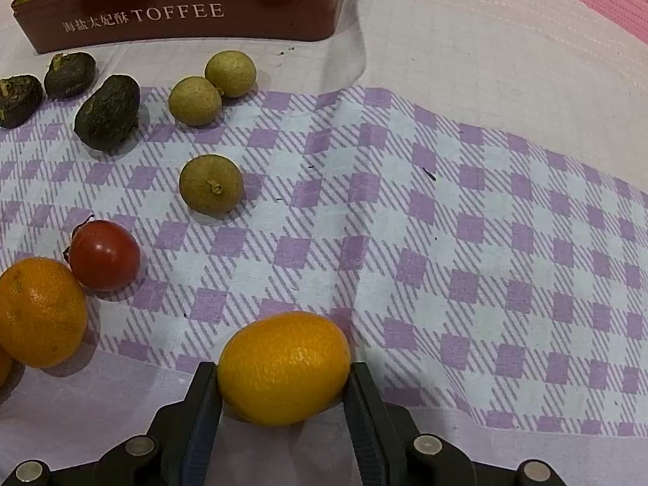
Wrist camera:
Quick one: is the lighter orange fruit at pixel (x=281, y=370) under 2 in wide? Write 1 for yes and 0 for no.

1

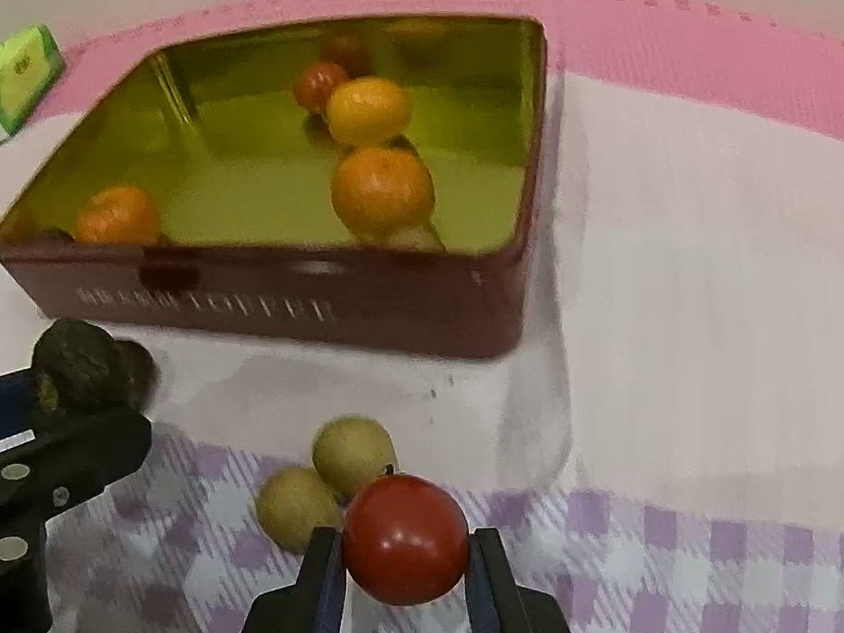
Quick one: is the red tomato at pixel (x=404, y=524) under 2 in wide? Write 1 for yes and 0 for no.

1

